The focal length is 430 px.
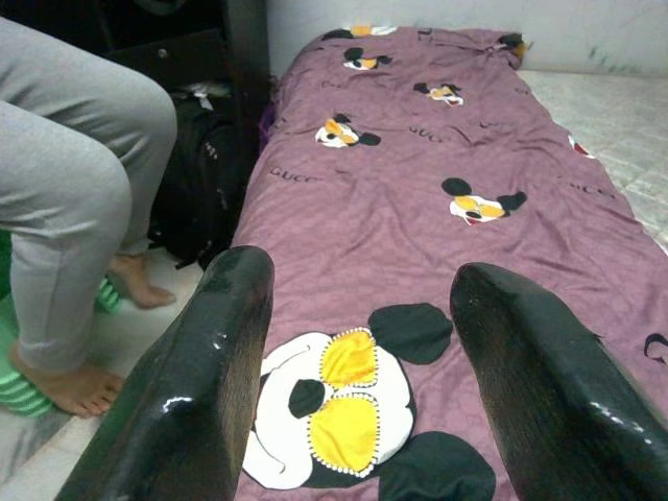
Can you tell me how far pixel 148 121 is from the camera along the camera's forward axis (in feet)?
2.432

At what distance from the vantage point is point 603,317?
517mm

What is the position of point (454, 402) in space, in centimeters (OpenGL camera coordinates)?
(11.9, -15.5, -42.9)

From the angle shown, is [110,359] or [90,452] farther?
[110,359]

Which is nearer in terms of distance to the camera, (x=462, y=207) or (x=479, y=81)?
(x=462, y=207)

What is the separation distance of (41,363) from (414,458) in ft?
2.255

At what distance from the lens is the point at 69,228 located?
0.576 m

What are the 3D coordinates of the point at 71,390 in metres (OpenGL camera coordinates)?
(-0.519, -0.278, -0.832)

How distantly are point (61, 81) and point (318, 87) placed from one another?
0.565 metres

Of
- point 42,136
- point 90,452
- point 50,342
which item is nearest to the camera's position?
point 90,452

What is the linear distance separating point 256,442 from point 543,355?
390 mm

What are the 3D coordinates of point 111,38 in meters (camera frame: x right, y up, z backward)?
(-0.544, 0.510, -1.028)

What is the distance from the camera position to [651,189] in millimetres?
805

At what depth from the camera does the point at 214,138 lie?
1.094 m

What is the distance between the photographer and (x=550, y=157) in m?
0.840

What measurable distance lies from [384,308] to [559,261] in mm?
270

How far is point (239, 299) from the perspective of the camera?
74mm

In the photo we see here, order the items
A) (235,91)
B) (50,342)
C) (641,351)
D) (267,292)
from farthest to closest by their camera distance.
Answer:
(235,91) → (50,342) → (641,351) → (267,292)

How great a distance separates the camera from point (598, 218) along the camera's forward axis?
68.9 centimetres

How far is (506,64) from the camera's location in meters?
1.232

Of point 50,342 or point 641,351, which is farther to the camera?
point 50,342

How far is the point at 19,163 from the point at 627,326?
2.537 feet

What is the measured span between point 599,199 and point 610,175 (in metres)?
0.147
